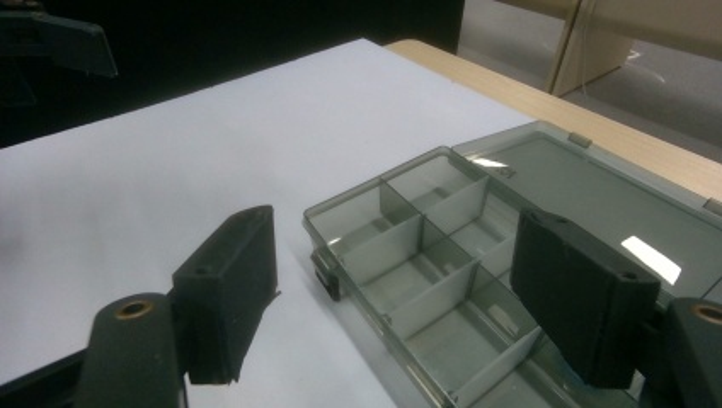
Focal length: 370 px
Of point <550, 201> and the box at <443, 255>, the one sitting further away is point <550, 201>.
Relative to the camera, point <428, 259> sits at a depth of 26 centimeters.
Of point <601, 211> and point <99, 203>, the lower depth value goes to point <601, 211>.
